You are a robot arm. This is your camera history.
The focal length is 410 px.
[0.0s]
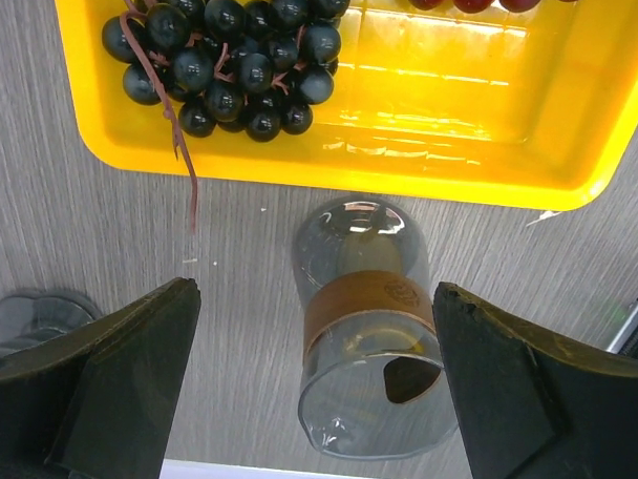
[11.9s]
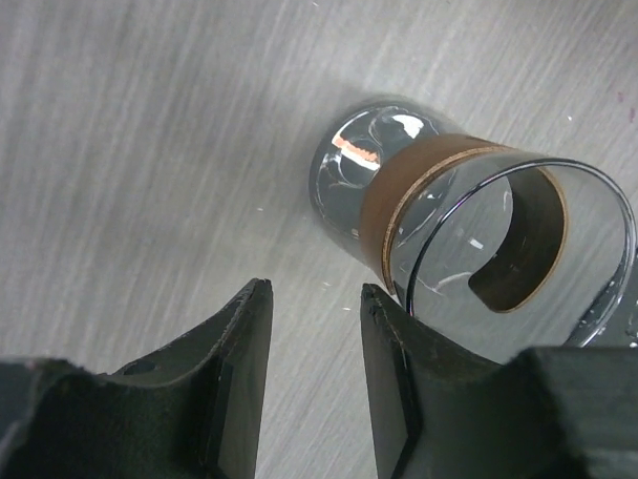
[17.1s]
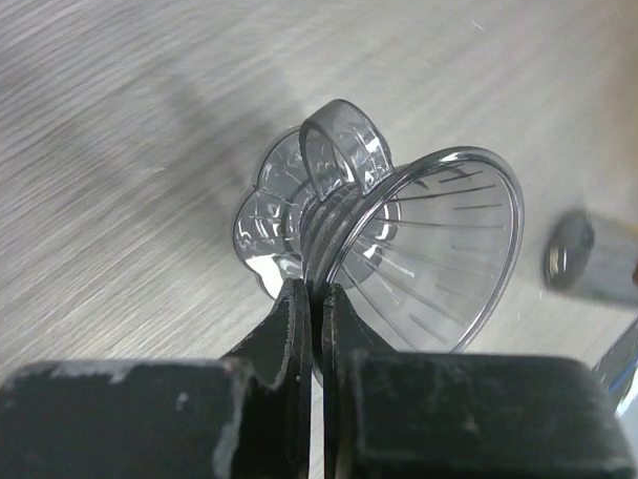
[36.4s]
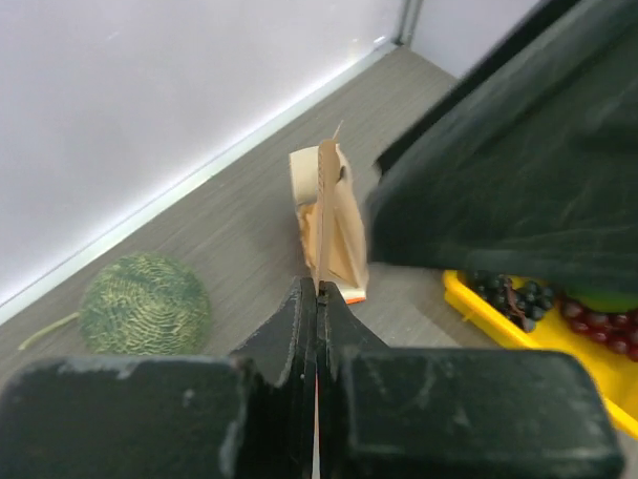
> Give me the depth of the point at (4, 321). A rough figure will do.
462 mm
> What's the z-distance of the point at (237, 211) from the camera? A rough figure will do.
547 mm
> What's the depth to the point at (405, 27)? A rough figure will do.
747 mm
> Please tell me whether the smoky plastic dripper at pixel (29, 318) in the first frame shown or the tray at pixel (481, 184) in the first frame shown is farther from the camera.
The smoky plastic dripper
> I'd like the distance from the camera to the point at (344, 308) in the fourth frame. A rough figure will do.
113 mm
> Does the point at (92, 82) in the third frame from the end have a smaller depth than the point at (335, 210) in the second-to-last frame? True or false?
False
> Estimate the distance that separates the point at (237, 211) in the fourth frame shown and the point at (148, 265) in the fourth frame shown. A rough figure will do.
184 mm
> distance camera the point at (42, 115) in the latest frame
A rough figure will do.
380 mm
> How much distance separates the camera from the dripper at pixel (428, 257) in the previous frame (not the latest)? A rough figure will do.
179 mm
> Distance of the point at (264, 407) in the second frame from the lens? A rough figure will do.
281 mm
